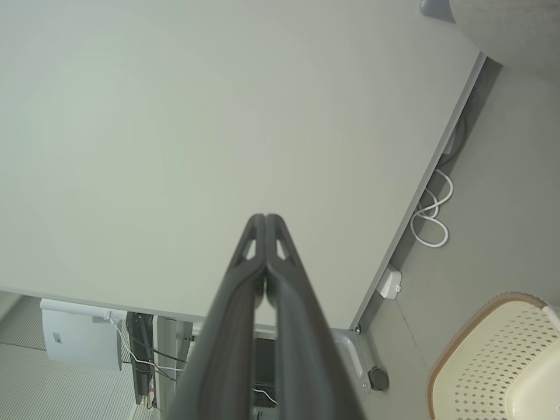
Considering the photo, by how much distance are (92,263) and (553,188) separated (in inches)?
43.25

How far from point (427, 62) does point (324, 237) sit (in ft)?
1.577

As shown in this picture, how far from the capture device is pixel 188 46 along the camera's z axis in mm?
558

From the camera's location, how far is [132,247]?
0.789 metres

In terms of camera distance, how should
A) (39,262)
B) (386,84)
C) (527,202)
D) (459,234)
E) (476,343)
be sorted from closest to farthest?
(476,343), (527,202), (386,84), (459,234), (39,262)

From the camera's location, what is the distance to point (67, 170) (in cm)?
66.7

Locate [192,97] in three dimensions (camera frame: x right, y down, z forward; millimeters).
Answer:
(-190, -245, 606)

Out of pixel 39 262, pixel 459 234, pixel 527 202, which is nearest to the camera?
pixel 527 202

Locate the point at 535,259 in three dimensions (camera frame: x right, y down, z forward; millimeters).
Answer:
(454, 89, 506)

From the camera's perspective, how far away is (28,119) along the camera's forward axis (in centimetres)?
59.9

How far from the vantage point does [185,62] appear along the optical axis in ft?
1.878

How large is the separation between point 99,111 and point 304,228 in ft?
1.873

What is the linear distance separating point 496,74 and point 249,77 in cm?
56.1

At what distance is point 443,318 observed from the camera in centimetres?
70.1

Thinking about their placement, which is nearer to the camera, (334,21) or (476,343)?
(476,343)

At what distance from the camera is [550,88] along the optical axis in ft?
1.690

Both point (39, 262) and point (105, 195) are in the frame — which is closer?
point (105, 195)

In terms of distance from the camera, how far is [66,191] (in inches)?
27.29

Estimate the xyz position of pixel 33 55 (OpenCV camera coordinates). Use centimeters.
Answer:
(-50.7, -31.8, 53.8)

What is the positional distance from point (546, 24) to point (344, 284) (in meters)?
0.796

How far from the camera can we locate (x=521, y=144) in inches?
22.20

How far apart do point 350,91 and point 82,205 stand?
723 millimetres

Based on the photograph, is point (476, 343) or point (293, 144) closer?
point (476, 343)
